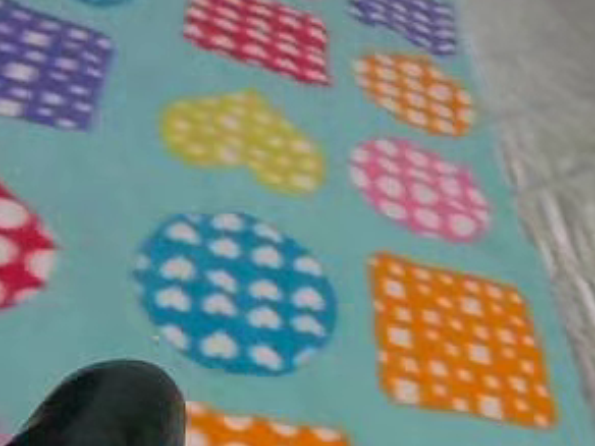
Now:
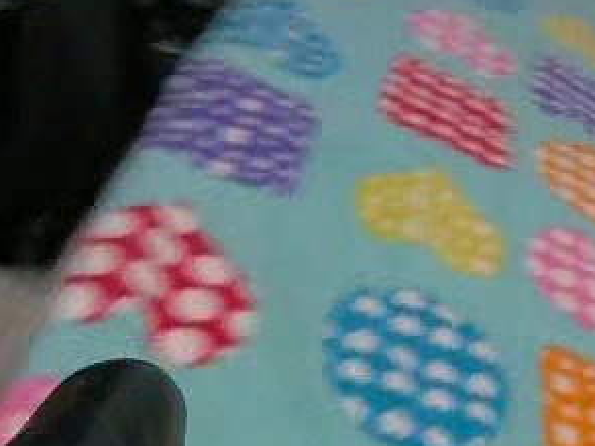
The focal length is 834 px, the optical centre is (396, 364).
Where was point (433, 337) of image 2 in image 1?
[255, 257]
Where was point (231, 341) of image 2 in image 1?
[33, 283]
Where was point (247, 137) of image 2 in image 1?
[35, 73]
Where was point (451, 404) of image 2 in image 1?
[278, 320]
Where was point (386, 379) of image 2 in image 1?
[206, 304]
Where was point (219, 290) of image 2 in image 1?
[14, 233]
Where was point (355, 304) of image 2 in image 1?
[168, 233]
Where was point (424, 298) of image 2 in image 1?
[243, 219]
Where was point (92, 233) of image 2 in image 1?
out of view
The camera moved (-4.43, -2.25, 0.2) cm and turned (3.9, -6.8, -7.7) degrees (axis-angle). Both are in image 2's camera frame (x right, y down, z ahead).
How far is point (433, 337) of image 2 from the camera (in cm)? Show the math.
Match in image 1: (255, 257)
Lens distortion: small
Corrected for the turn = (255, 257) rotated by (-3.9, 6.8, 7.7) degrees = (367, 304)
Disparity in x = 367 - 433 = -66 px
Pixels from centre = 367 - 396 = -29 px
Depth = (focal length * move right - pixels from centre * move ahead) / disparity = (834 * (-4.43) - (-29) * 0.2) / (-66) = (-3694.62 - (-5.8)) / (-66) = -3688.82 / (-66) = 55.9 cm
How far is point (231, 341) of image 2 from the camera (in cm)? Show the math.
Match in image 1: (33, 283)
Lens distortion: small
Corrected for the turn = (33, 283) rotated by (-3.9, 6.8, 7.7) degrees = (156, 303)
Disparity in x = 156 - 231 = -75 px
Pixels from centre = 156 - 396 = -240 px
Depth = (focal length * move right - pixels from centre * move ahead) / disparity = (834 * (-4.43) - (-240) * 0.2) / (-75) = (-3694.62 - (-48)) / (-75) = -3646.62 / (-75) = 48.6 cm
